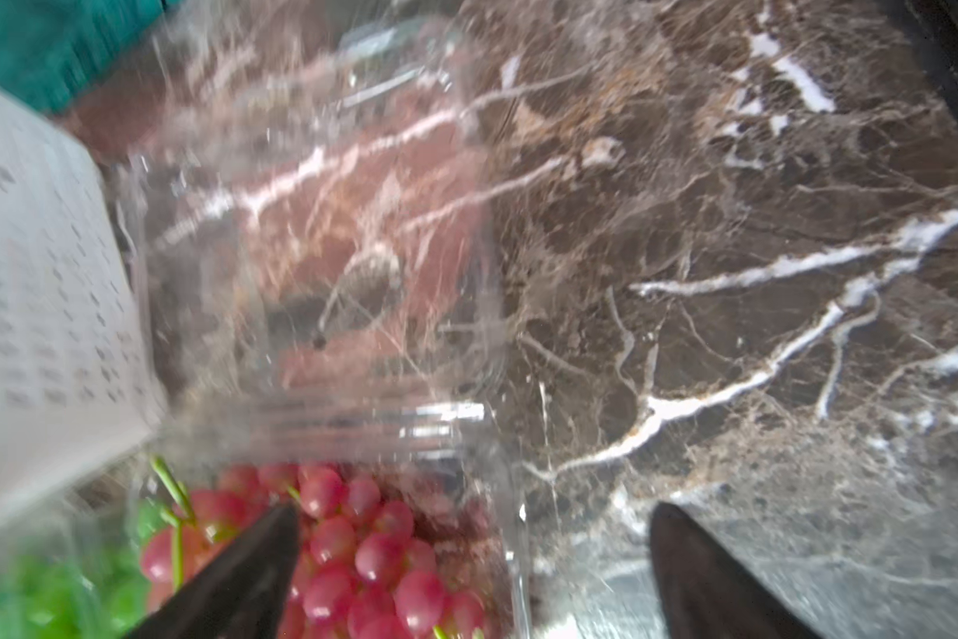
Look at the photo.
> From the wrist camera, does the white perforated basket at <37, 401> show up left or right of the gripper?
Left.
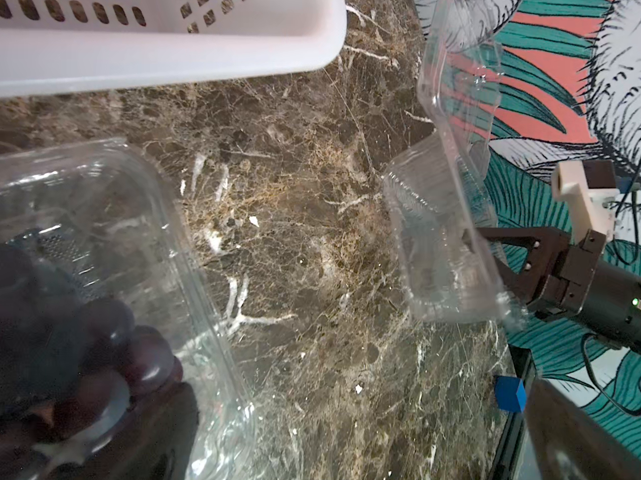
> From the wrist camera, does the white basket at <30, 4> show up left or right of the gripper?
Left.
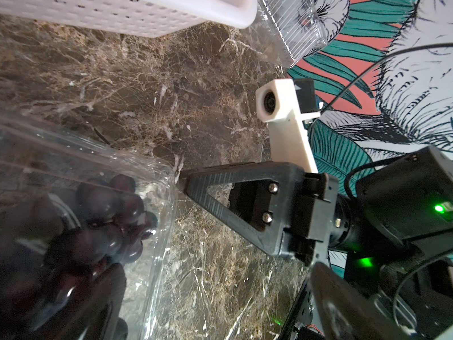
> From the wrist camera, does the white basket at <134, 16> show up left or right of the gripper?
Left.
